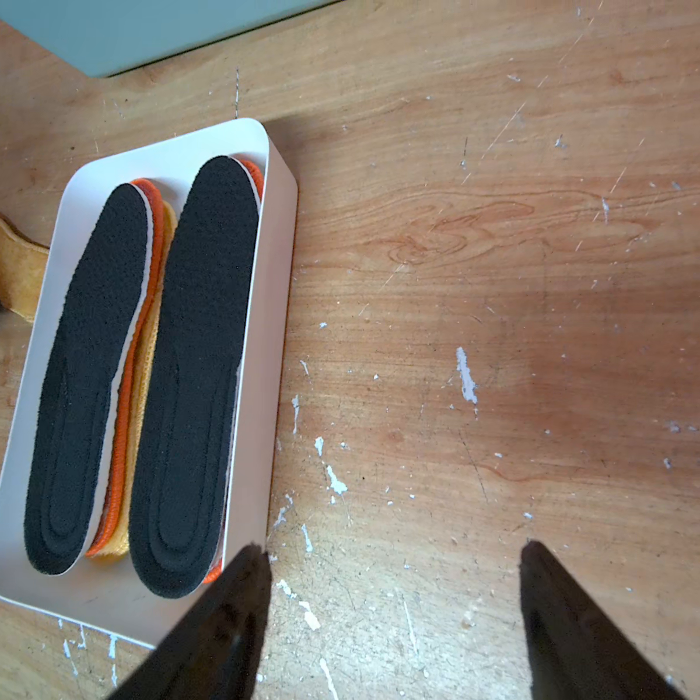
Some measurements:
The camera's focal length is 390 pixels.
- does the white storage box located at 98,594 fall within 18 inches of gripper tips
Write 1 for yes and 0 for no.
- 1
- can u tell if the black insole located at 176,516 is left or right of gripper
Reply in plain English.
- To bring the tool in line with the black insole located at 176,516, nudge it left.
- Forward gap along the gripper's axis between gripper tips and the black insole located at 176,516? Use inches. Reply in plain English.
- Depth-wise, along the approach, the black insole located at 176,516 lies in front of the fingers by 3.6 inches.
